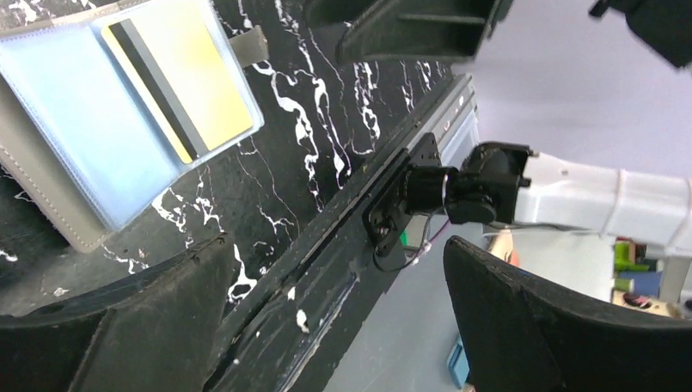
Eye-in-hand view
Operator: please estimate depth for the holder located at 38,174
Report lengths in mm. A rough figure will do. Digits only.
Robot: 175
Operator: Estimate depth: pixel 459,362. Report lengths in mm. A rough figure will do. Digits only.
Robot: 658
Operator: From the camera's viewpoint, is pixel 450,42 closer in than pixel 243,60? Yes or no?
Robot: yes
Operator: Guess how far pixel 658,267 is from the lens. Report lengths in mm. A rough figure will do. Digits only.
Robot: 2510
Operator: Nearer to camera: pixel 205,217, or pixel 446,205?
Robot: pixel 205,217
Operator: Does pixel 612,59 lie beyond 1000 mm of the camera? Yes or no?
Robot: no
